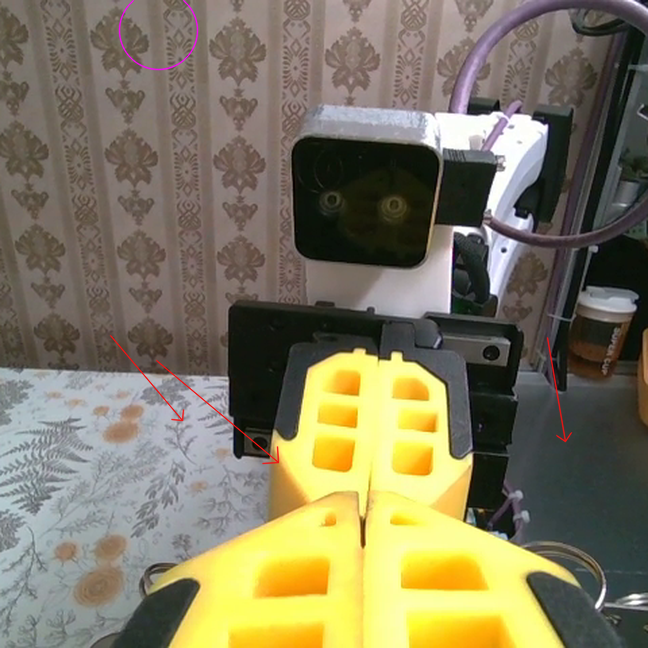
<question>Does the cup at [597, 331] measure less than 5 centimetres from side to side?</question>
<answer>No</answer>
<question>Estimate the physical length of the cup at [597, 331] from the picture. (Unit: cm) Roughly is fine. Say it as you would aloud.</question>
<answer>Twelve centimetres</answer>
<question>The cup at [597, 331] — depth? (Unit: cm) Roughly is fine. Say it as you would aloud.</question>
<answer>Eighty centimetres</answer>
